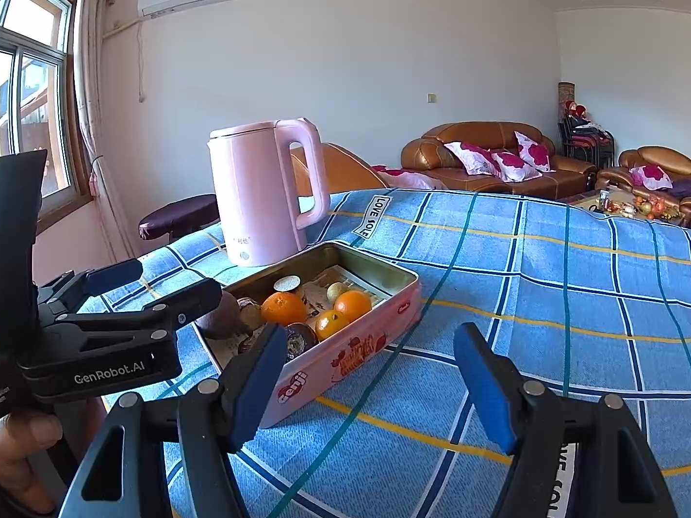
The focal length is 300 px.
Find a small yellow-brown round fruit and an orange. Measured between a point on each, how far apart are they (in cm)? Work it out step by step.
Small yellow-brown round fruit: pixel (331, 322), depth: about 25.5 cm
Orange: pixel (286, 309), depth: about 27.6 cm
Offset across the image: about 4.8 cm
Depth offset = 27.6 - 25.5 = 2.1 cm
Straight-line distance = sqrt(offset across the image^2 + depth offset^2) = sqrt(4.8^2 + 2.1^2) = 5.2 cm
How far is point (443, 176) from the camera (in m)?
2.082
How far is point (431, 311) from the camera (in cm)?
30.4
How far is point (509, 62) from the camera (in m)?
2.769
